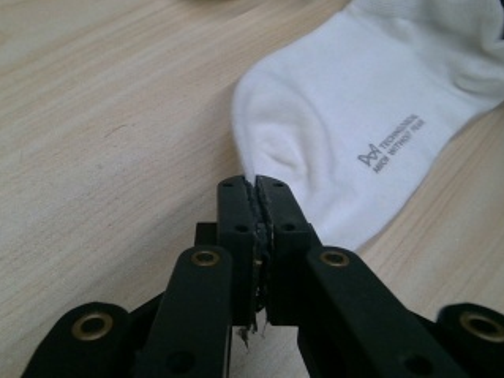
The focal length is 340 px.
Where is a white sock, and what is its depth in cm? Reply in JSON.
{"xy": [354, 103], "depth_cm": 14.7}
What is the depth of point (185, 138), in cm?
13.0
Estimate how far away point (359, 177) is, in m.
0.126
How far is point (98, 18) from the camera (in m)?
0.146
